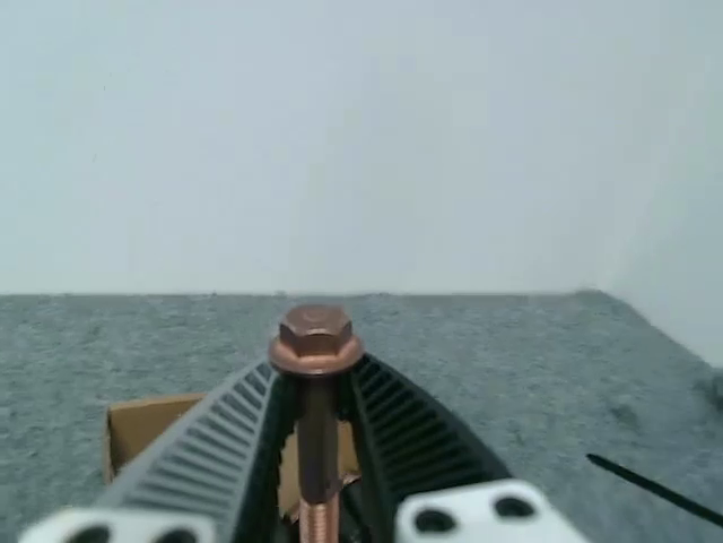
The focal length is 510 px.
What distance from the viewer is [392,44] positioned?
0.46 metres

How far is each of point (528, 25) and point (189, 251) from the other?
39.3 centimetres

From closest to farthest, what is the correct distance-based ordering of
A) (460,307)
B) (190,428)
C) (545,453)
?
(190,428), (545,453), (460,307)

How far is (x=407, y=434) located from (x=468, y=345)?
46.2 centimetres

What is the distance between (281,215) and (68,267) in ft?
0.65

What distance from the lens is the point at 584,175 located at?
2.054 feet

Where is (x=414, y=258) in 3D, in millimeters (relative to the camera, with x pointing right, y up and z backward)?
(62, 20, -597)

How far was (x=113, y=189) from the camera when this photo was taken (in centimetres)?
43.9

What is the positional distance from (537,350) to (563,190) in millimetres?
206

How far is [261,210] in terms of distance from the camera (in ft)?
1.63

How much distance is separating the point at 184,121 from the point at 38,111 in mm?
106

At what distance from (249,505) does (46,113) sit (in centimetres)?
41.8

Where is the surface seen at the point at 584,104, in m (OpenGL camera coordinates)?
(0.248, 0.189, -0.568)

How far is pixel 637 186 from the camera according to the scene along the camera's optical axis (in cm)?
67.0

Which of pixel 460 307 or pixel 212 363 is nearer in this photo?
pixel 212 363

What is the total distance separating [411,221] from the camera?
0.57 meters

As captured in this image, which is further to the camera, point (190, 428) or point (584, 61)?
point (584, 61)

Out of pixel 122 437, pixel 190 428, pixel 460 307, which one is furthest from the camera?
pixel 460 307

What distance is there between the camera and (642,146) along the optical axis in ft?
2.08

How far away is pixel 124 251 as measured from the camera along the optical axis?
1.543 feet

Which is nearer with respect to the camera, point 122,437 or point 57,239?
point 122,437

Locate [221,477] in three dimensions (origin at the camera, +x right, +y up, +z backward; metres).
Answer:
(-0.022, -0.032, -0.080)

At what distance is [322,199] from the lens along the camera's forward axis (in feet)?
1.69
